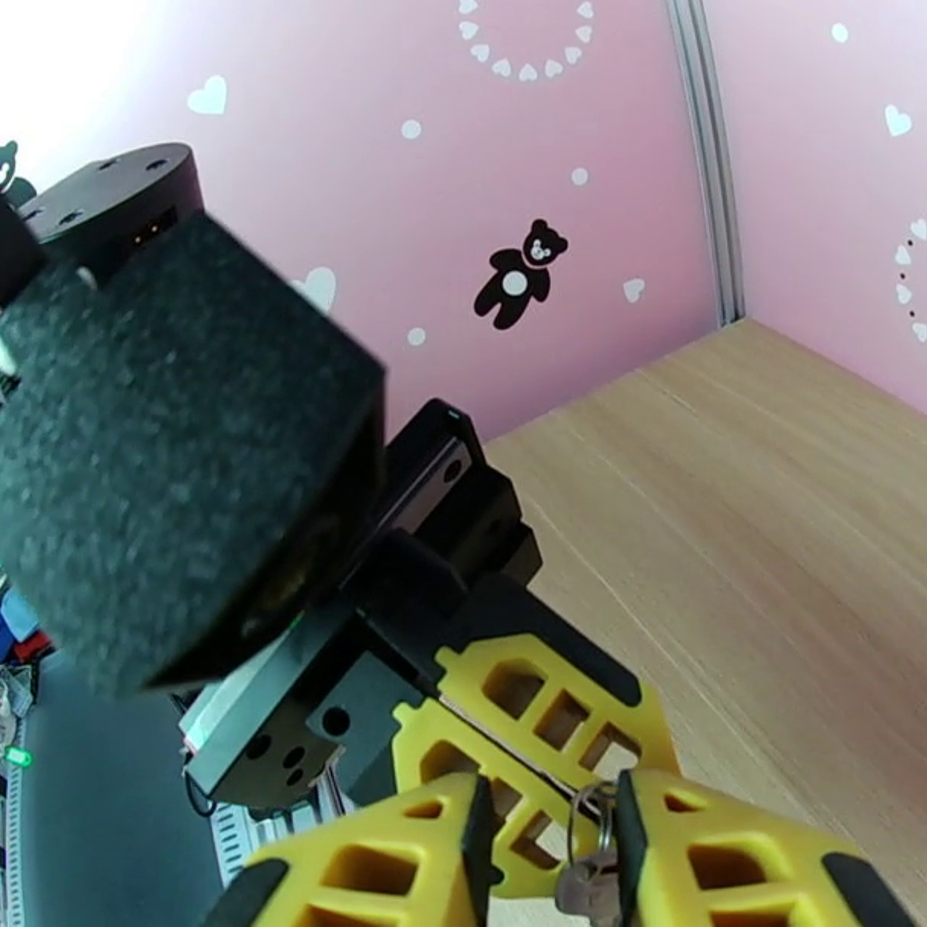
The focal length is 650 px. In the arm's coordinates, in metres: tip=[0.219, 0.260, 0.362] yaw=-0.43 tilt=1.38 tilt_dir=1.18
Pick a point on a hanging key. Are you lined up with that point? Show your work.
Hanging key: at (581, 885)
Spot straight below the gripper: (589, 849)
Offset right in the image: about -0.003 m
Offset up in the image: about -0.006 m
Image right, in the arm's axes = (cos(yaw), sin(yaw)) = (cos(-0.43), sin(-0.43)) = (0.909, -0.417)
Image up, in the arm's axes = (-sin(yaw), cos(yaw)) = (0.417, 0.909)
Move = offset right * image right + offset up * image up = -0.003 * (0.909, -0.417) + (-0.006) * (0.417, 0.909) = (-0.005, -0.004) m
Goal = tip + move = (0.219, 0.260) + (-0.005, -0.004) = (0.214, 0.256) m
Distance to move = sqrt((-0.005)^2 + (-0.004)^2) = 0.006 m
Lined up (within 0.02 m)? 0.006 < 0.02, so yes
